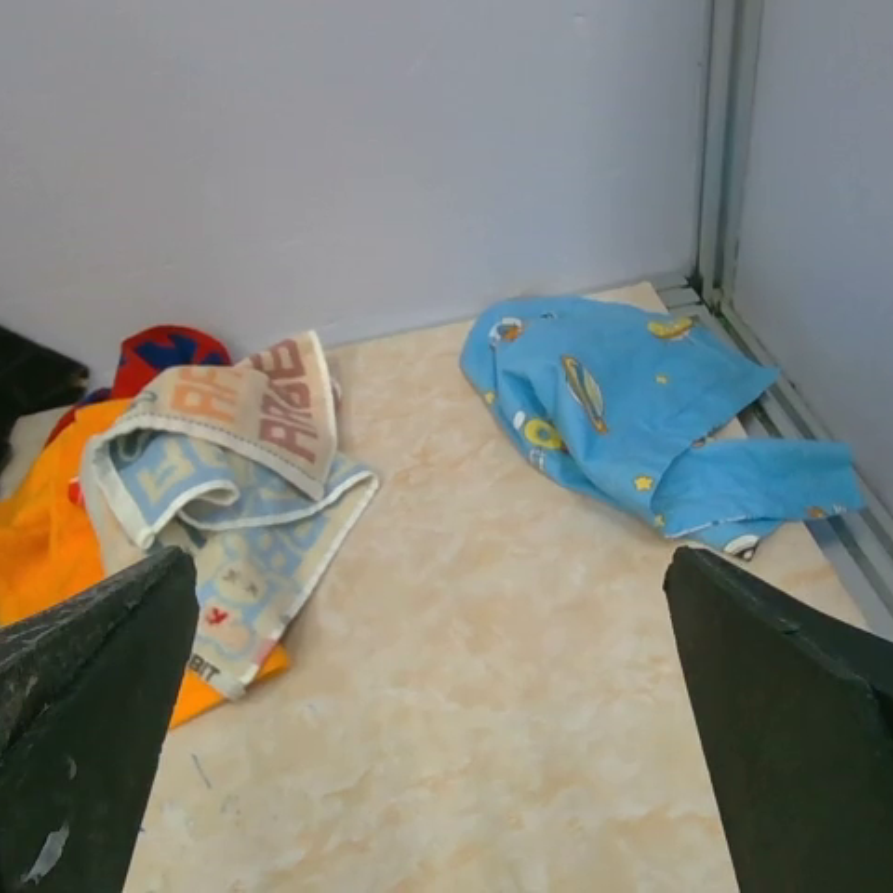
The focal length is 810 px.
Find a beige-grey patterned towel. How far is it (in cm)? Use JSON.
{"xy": [229, 484], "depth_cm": 47.9}
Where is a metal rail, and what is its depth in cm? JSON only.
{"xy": [860, 540], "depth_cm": 48.8}
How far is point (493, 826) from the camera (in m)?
0.388
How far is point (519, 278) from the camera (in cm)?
72.8
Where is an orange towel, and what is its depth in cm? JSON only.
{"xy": [30, 540], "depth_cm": 55.4}
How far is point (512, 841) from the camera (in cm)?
38.2
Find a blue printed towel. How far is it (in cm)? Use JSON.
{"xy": [618, 399], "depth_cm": 55.8}
